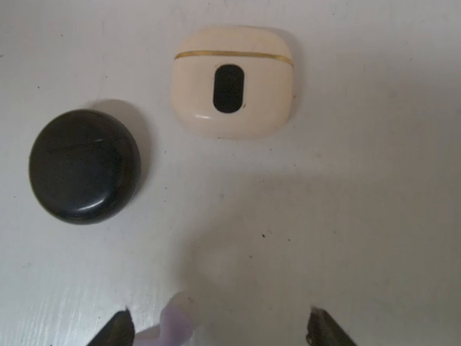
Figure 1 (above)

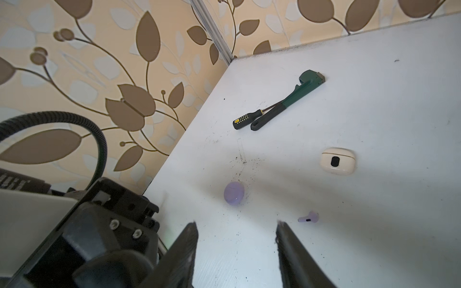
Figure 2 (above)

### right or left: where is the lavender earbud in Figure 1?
Left

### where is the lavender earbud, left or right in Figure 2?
Right

